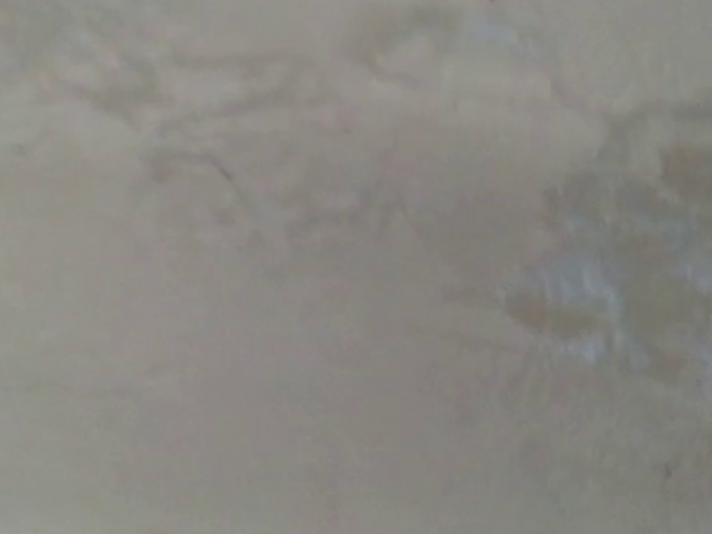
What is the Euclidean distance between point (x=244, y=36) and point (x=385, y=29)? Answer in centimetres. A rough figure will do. About 4 cm
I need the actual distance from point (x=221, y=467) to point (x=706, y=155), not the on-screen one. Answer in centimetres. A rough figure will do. About 14 cm
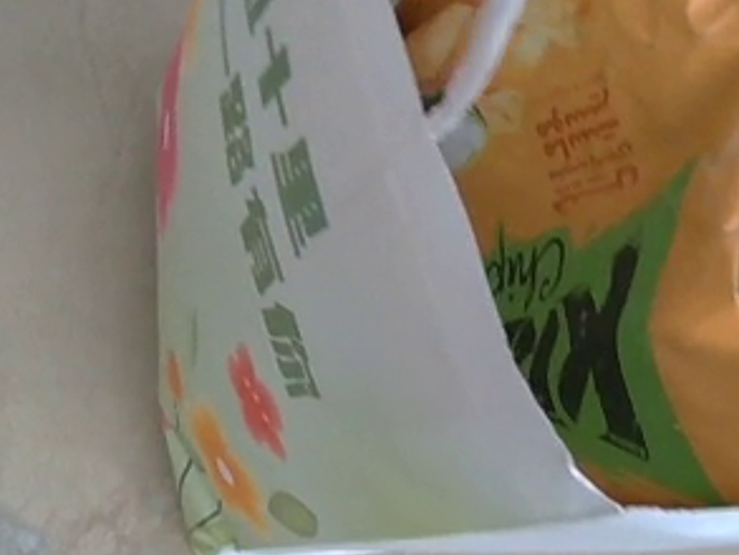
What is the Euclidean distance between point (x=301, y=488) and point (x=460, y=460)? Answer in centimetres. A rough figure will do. About 8 cm
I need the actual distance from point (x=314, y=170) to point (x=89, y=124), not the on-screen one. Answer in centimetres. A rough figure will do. About 25 cm
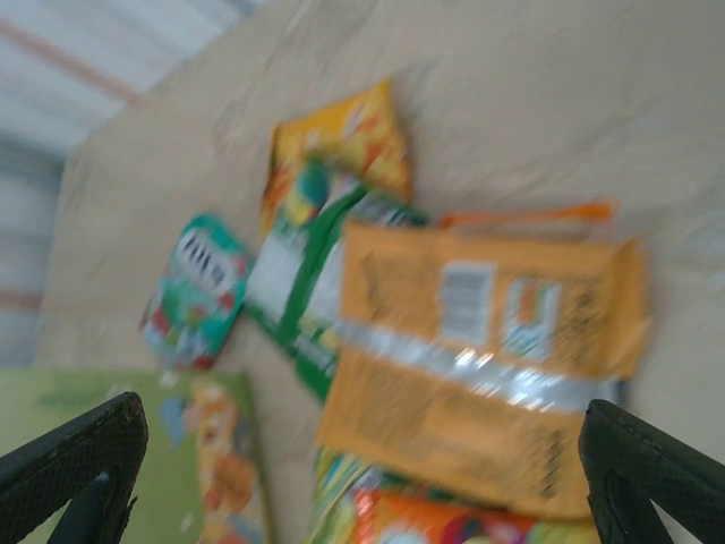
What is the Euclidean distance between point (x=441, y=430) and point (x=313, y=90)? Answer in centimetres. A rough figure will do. About 33 cm
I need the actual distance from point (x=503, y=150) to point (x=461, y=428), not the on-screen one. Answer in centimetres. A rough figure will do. About 18 cm
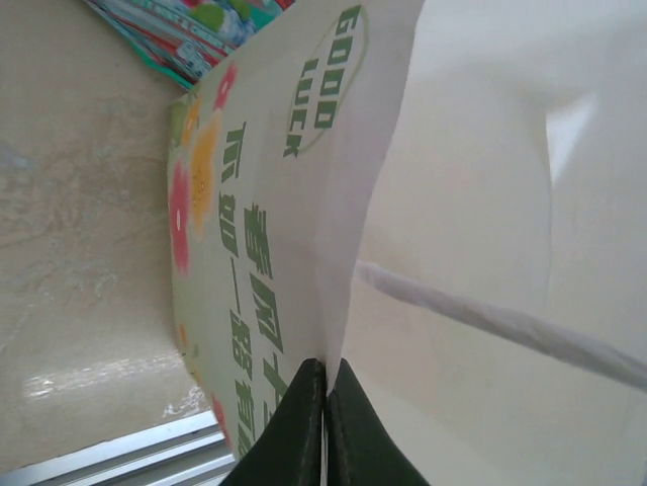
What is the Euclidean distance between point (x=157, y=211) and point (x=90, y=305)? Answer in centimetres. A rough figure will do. About 8 cm
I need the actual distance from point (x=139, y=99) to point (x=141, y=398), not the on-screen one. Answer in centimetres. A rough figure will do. About 23 cm
